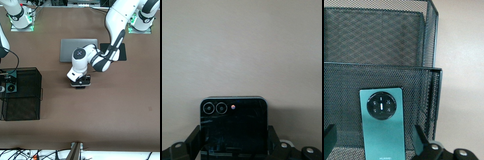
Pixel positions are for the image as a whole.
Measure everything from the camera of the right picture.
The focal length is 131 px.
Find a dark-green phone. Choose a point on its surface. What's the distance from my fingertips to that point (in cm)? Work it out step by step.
Where the fingertips would meet: at (376, 128), depth ≈ 16.4 cm
Dark-green phone: at (382, 127), depth ≈ 21.3 cm
Ahead = object depth − fingertip depth = 21.3 − 16.4 = 4.9 cm
Right of the fingertips ≈ 0.7 cm
Down from the fingertips ≈ 1.7 cm
Distance = √(ahead² + right² + down²) = √(4.9² + 0.7² + 1.7²) = 5.2 cm
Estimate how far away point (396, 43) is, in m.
0.328
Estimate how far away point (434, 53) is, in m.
0.210
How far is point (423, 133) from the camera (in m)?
0.128
